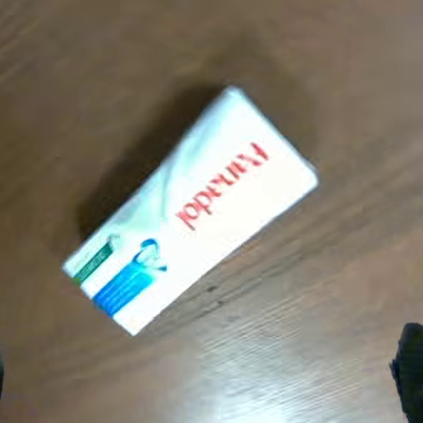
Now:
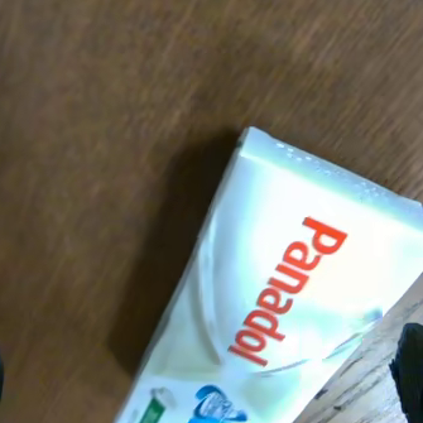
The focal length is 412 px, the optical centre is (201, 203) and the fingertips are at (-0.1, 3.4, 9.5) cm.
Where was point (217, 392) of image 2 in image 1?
[155, 245]
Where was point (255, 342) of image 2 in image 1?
[194, 213]
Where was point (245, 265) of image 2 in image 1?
[208, 160]
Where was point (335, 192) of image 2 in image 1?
[272, 133]
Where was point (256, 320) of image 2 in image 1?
[201, 197]
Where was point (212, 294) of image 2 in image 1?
[180, 174]
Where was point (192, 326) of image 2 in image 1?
[159, 192]
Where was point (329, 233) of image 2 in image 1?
[262, 154]
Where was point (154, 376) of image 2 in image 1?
[116, 225]
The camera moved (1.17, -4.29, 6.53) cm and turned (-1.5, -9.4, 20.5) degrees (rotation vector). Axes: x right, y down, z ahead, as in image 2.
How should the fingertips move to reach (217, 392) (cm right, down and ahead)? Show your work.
In image 1: (155, 245)
Lens distortion: small
With the camera's turn undone = (155, 245) rotated by (1.5, 9.4, -20.5) degrees = (237, 236)
Parallax in y = 236 - 392 = -156 px
Pixels from centre = 236 - 203 = 33 px
Depth = (focal length × move down - pixels from centre × move ahead) / parallax = (412 × (-4.29) - 33 × 6.53) / (-156) = (-1767.48 - 215.49) / (-156) = -1982.97 / (-156) = 12.7 cm
Right of the camera = (x - centre x) × depth / focal length = (217 - 201) × 12.7 / 412 = 0.5 cm
Down from the camera = (y - centre y) × depth / focal length = (392 - 203) × 12.7 / 412 = 5.8 cm
Offset = (right, down, depth) - fingertips = (0.5, 5.8, 12.7) - (-0.1, 3.4, 9.5) = (0.6, 2.4, 3.2) cm
Between the fingers? no
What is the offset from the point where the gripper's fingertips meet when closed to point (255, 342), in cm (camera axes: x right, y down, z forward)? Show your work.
In image 1: (194, 213)
Lens distortion: small
With the camera's turn undone = (194, 213) rotated by (1.5, 9.4, -20.5) degrees = (263, 192)
Parallax in y = 192 - 342 = -150 px
Pixels from centre = 192 - 203 = -11 px
Depth = (focal length × move down - pixels from centre × move ahead) / parallax = (412 × (-4.29) - (-11) × 6.53) / (-150) = (-1767.48 - (-71.83)) / (-150) = -1695.65 / (-150) = 11.3 cm
Right of the camera = (x - centre x) × depth / focal length = (255 - 201) × 11.3 / 412 = 1.5 cm
Down from the camera = (y - centre y) × depth / focal length = (342 - 203) × 11.3 / 412 = 3.8 cm
Offset = (right, down, depth) - fingertips = (1.5, 3.8, 11.3) - (-0.1, 3.4, 9.5) = (1.6, 0.4, 1.8) cm
Between the fingers? maybe
